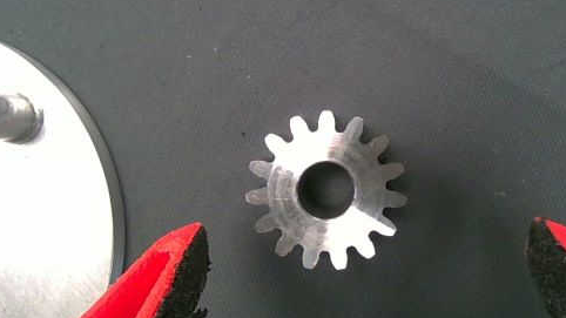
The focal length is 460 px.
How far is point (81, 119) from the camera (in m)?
0.14
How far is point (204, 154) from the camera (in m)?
0.14
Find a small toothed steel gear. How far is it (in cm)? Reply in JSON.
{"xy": [318, 235], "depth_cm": 11.9}
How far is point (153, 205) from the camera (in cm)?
14.4
